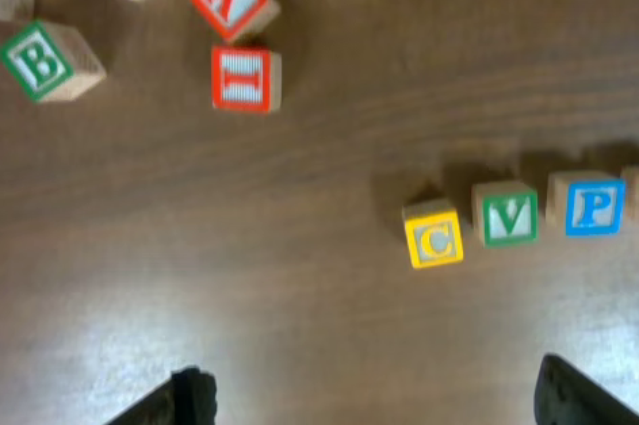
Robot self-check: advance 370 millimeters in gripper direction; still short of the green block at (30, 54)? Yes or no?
No.

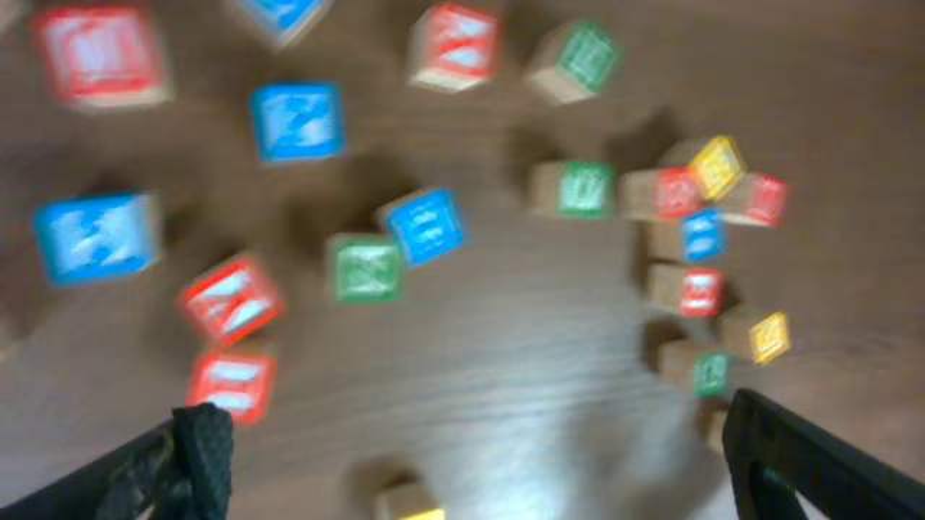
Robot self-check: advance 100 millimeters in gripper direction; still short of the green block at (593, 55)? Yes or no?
Yes.

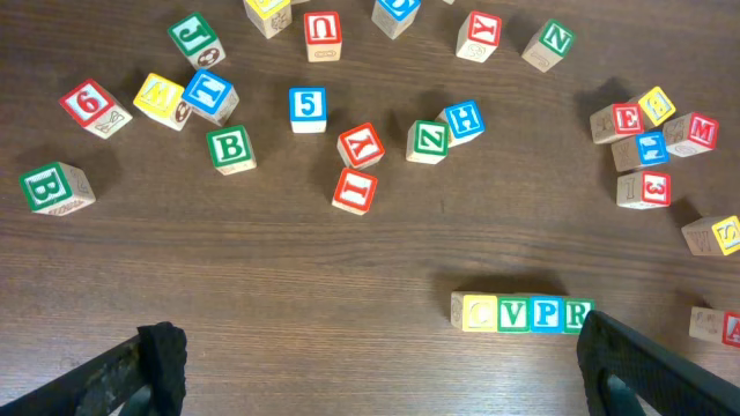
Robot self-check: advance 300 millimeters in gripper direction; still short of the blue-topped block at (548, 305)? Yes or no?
No.

